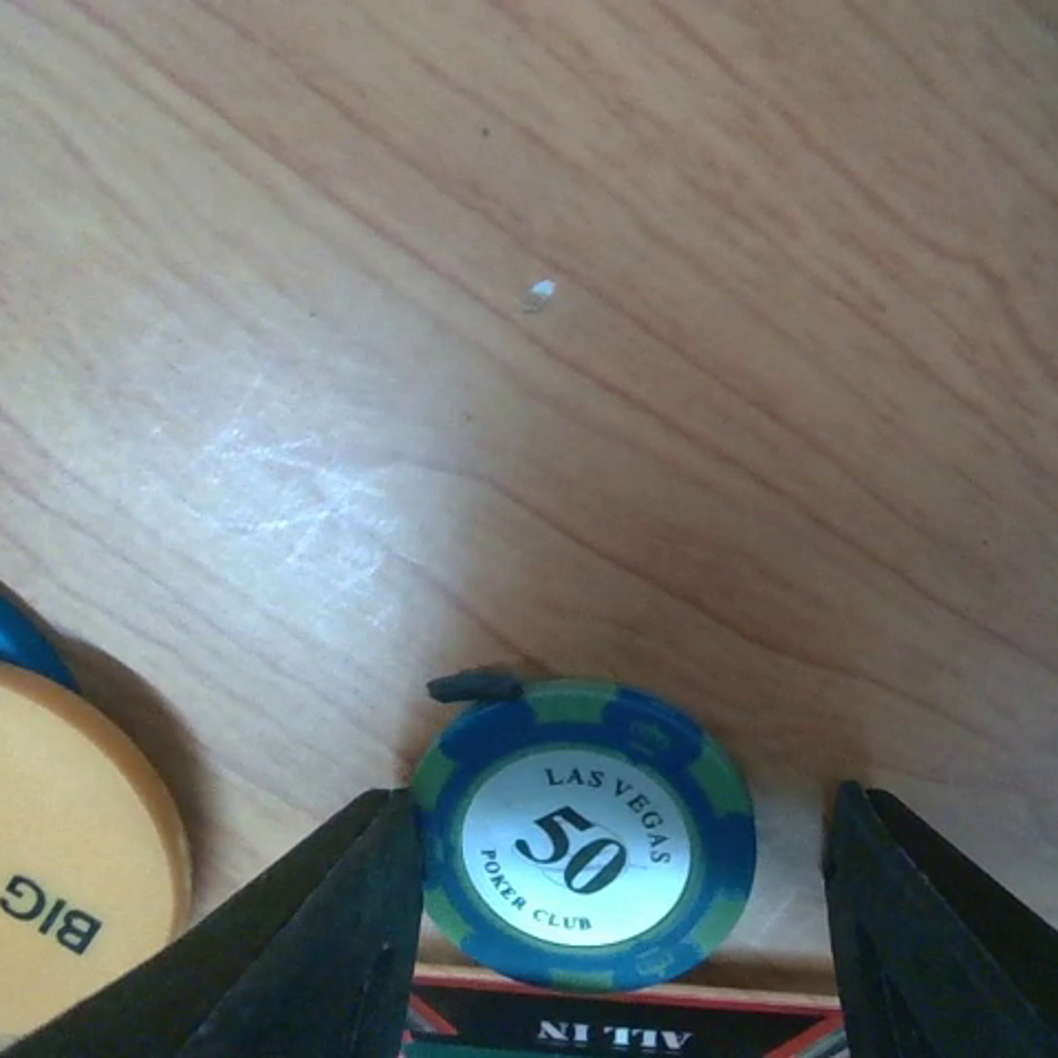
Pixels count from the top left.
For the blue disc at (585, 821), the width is 1.4 in.
